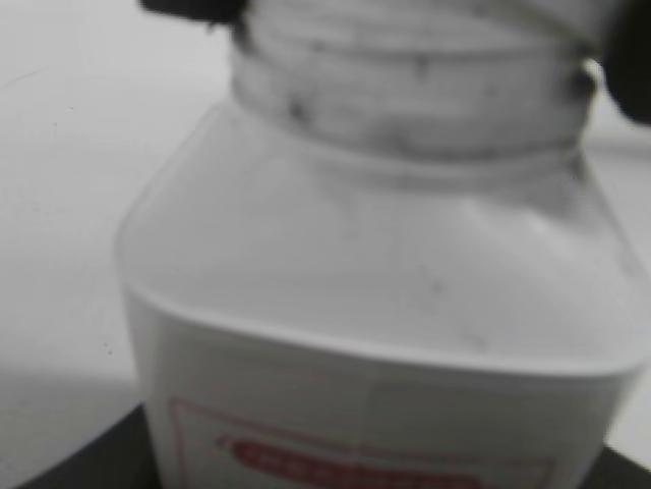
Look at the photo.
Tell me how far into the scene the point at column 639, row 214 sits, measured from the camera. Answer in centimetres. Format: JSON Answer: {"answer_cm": 25.2}
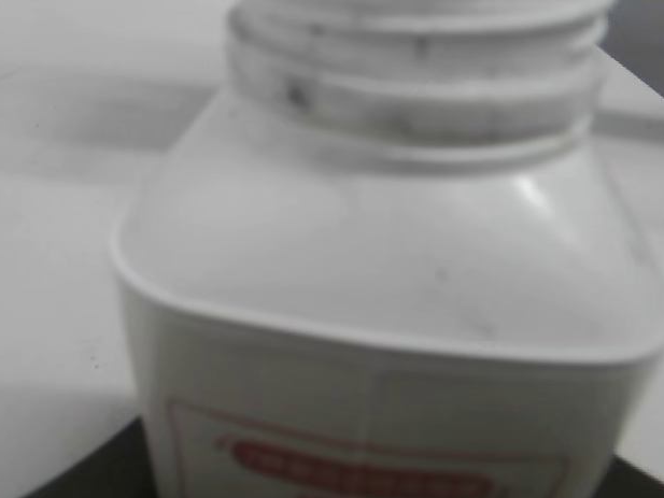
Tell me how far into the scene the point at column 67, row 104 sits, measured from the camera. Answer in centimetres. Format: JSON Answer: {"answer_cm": 26.0}
